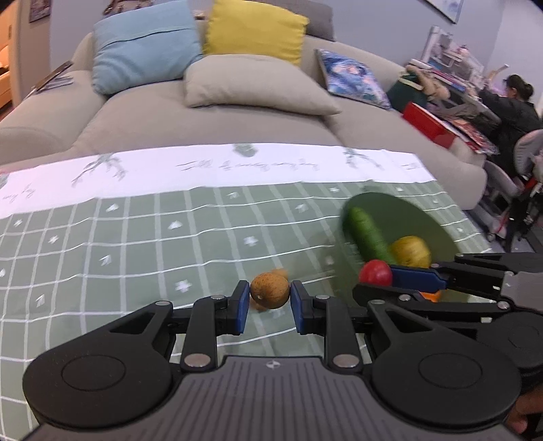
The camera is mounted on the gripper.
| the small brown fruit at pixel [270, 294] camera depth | 142 mm |
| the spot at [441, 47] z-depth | 1195 mm |
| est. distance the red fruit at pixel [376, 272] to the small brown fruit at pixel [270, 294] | 83 mm |
